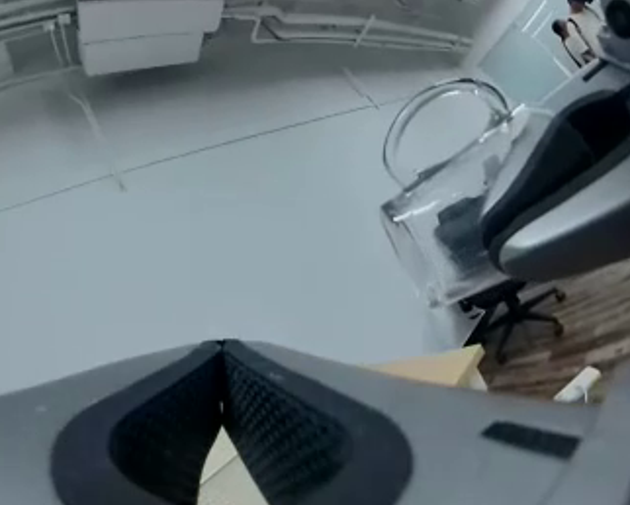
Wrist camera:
The point at (294, 261) closer than 1 metre to the lens?
[A] No
[B] Yes
A

Along the viewing direction, how far away is the point at (390, 55)?
[A] 3.60 metres
[B] 7.21 metres
A

what is distance of the point at (130, 155) to the camera
[A] 1.38 metres
[B] 0.77 metres
A

Check: the point at (325, 300) nearer than 2 metres to camera?
[A] No
[B] Yes
B

How far into the scene is the point at (83, 339), counting from the camera?
[A] 0.53 metres
[B] 1.00 metres
B

which is deeper the point at (314, 124) or the point at (159, 181)
[A] the point at (314, 124)
[B] the point at (159, 181)
A

